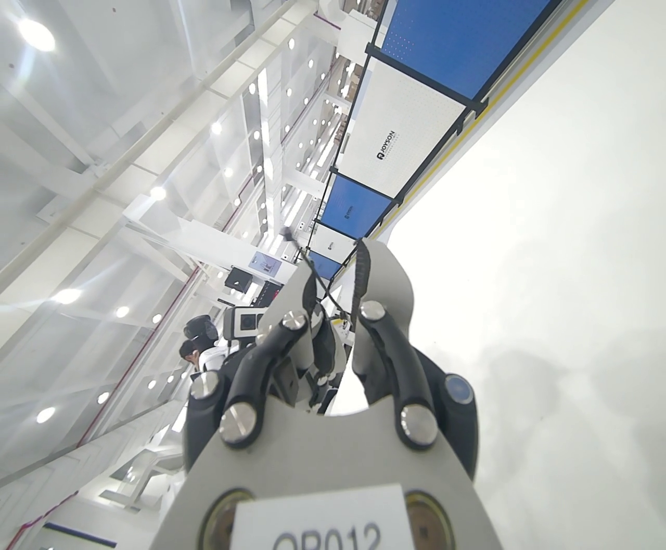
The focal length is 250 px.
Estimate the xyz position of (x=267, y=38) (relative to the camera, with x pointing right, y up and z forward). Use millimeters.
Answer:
(-2053, 6470, 6670)

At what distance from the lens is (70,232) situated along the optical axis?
172.69 inches

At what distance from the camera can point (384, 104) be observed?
2.285 metres

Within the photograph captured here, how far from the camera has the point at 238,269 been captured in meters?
5.900

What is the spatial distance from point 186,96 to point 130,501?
998.3 cm

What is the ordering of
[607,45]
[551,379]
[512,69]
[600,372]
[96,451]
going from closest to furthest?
1. [600,372]
2. [551,379]
3. [607,45]
4. [512,69]
5. [96,451]

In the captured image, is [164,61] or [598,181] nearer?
[598,181]

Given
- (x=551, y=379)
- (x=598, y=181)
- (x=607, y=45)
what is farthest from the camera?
(x=607, y=45)

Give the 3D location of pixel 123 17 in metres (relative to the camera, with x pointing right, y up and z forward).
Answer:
(-4.147, 4.687, 4.344)

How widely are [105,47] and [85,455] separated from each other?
9.350 meters

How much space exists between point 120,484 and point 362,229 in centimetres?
874.6

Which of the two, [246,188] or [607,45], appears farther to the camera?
[246,188]

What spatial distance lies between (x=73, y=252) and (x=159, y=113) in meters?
3.805

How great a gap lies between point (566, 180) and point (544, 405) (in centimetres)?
20.6

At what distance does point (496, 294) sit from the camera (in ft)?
0.818

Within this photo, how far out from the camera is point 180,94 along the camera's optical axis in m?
5.915

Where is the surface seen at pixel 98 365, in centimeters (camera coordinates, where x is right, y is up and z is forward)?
(-621.6, -266.3, 587.0)

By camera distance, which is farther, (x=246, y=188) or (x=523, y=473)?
(x=246, y=188)

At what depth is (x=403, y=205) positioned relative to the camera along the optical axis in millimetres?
3039

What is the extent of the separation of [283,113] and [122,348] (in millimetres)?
8715

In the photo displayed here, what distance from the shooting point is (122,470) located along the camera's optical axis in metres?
6.083

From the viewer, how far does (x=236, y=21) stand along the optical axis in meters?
6.407

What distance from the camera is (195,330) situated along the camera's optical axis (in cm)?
169.3
